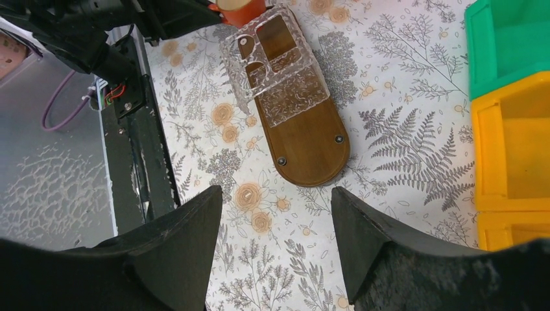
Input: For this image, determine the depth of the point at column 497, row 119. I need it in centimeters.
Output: 27.4 centimeters
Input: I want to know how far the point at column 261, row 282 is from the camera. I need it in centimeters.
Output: 35.6 centimeters
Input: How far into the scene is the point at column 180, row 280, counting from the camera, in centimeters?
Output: 8.8 centimeters
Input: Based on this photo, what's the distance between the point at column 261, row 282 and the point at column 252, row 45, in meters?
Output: 0.294 meters
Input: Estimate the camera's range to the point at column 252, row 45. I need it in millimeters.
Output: 334 millimeters
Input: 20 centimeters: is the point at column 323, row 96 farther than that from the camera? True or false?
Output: True
